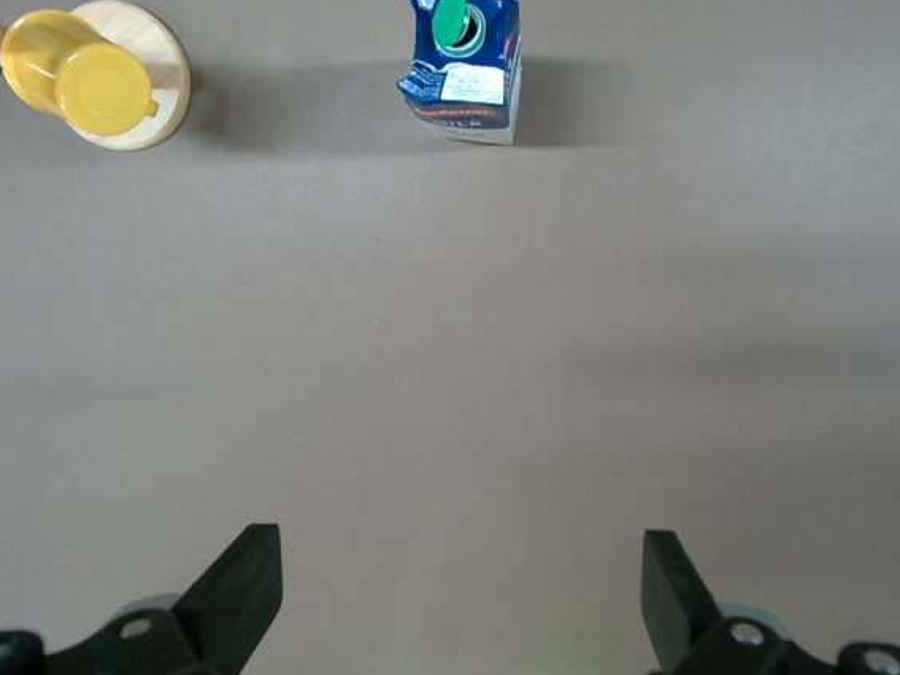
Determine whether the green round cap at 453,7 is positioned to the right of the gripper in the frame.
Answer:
No
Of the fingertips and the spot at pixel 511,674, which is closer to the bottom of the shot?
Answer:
The spot at pixel 511,674
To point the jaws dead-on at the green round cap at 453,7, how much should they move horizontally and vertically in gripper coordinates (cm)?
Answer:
Left by 2.0 centimeters, up by 23.9 centimeters
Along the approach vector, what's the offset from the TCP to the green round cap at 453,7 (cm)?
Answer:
About 22.7 centimeters
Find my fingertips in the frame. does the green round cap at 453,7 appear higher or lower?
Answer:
Higher
